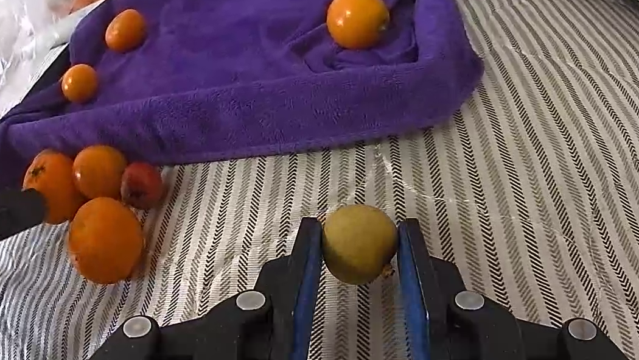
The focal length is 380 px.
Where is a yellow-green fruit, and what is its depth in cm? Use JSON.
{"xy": [357, 234], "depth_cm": 10.6}
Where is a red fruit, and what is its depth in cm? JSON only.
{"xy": [144, 190], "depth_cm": 15.7}
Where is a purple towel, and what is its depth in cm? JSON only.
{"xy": [238, 69], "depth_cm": 22.0}
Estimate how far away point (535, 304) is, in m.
0.107
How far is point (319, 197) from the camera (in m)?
0.154
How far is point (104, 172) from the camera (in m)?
0.160
